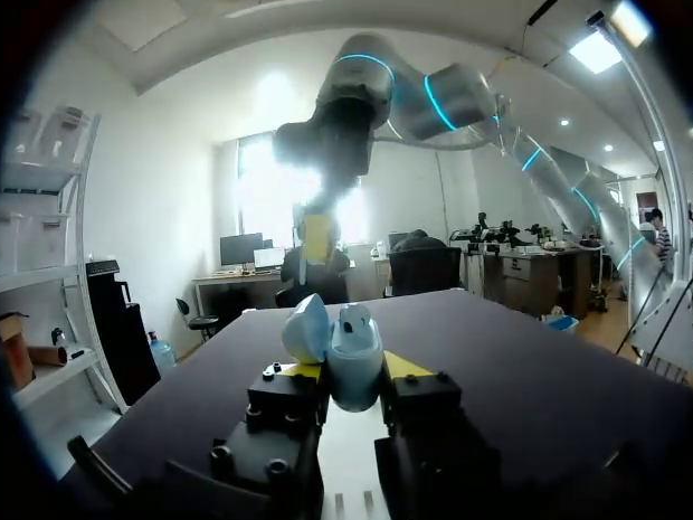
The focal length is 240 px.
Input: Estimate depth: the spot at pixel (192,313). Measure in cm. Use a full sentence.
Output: Seen from the camera, the spot at pixel (192,313) lies at a depth of 203.9 cm.
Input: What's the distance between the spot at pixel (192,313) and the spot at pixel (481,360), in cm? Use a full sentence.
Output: The distance from the spot at pixel (192,313) to the spot at pixel (481,360) is 256.1 cm.
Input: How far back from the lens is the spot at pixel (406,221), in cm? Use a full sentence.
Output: The z-distance from the camera to the spot at pixel (406,221) is 278.4 cm.
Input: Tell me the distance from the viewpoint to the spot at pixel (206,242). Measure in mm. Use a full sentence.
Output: In this image, the depth of the spot at pixel (206,242) is roughly 2432 mm.
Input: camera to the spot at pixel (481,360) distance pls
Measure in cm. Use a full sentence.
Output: From the lens, the spot at pixel (481,360) is about 26.4 cm away.
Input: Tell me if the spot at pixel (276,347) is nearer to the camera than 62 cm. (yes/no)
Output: yes
